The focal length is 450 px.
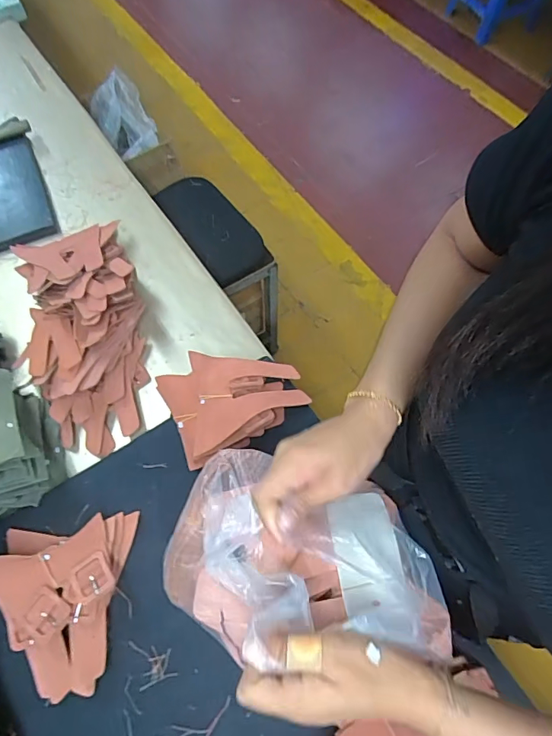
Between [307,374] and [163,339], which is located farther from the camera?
[307,374]

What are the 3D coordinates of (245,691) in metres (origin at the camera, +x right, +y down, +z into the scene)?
(-0.020, 0.206, 0.291)

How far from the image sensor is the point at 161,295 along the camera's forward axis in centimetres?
80.7

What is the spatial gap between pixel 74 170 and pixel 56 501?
27.08 inches

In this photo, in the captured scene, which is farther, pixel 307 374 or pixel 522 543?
pixel 307 374

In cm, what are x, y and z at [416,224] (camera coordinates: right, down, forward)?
(54.2, -55.7, 178.2)

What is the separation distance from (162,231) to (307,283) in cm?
83.6

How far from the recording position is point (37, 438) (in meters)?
0.637

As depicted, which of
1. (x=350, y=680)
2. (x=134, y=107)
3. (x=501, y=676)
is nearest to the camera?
(x=350, y=680)

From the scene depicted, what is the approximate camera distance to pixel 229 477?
0.438 meters

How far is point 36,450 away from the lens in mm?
614

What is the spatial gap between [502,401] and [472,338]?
3.8 centimetres

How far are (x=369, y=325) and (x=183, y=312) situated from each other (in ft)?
3.113

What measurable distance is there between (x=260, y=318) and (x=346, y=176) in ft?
3.094

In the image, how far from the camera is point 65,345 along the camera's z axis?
26.73 inches

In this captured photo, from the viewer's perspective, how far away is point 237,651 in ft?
1.258

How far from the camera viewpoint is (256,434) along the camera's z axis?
642 mm

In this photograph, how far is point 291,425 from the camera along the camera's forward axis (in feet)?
2.169

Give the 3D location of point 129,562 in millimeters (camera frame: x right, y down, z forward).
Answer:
(-192, 252, 585)

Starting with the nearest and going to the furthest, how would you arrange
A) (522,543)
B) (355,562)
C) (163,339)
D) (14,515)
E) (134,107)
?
1. (522,543)
2. (355,562)
3. (14,515)
4. (163,339)
5. (134,107)

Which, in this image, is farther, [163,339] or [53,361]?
[163,339]

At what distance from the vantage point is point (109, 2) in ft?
6.881

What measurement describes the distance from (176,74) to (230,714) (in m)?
2.346
